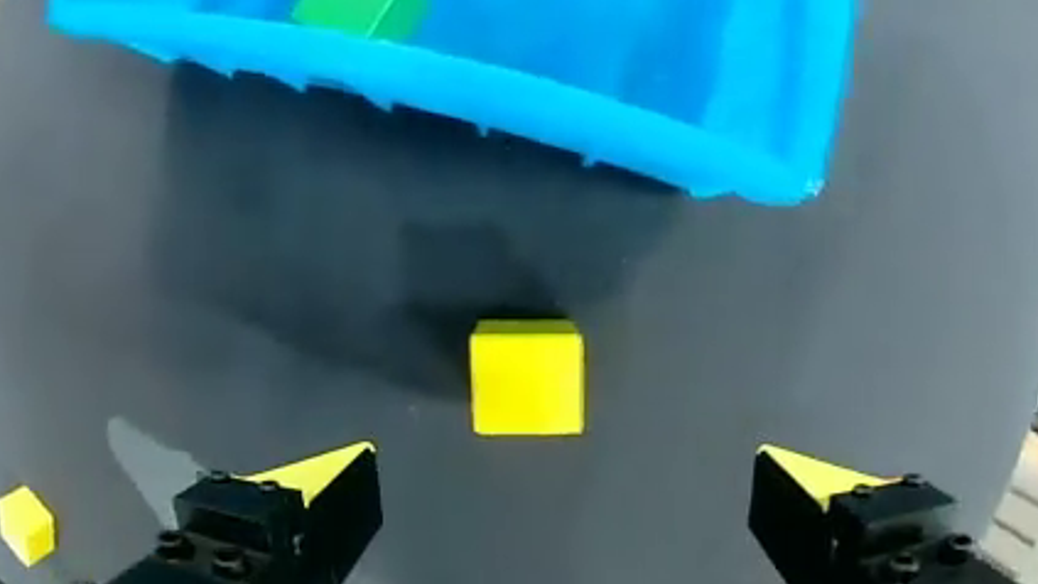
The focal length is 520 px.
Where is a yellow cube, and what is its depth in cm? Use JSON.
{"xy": [528, 374], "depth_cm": 14.1}
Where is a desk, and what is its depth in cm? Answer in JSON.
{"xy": [872, 283], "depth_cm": 18.2}
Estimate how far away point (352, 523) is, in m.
0.09
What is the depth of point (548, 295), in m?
0.17
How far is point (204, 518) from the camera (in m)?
0.06
